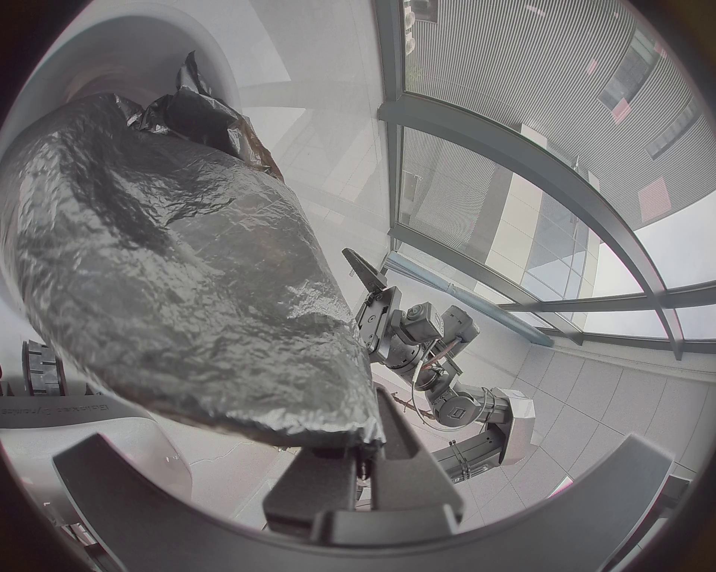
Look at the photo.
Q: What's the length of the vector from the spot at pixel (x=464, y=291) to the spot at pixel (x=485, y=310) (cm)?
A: 42.5 cm
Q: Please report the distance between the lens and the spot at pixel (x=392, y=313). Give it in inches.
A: 8.5 in
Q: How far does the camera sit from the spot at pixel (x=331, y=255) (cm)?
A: 101.9 cm
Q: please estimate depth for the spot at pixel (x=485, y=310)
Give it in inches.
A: 96.2 in
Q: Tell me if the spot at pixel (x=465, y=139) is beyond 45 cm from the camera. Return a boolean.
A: true
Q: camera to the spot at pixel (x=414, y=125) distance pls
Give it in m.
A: 0.620 m
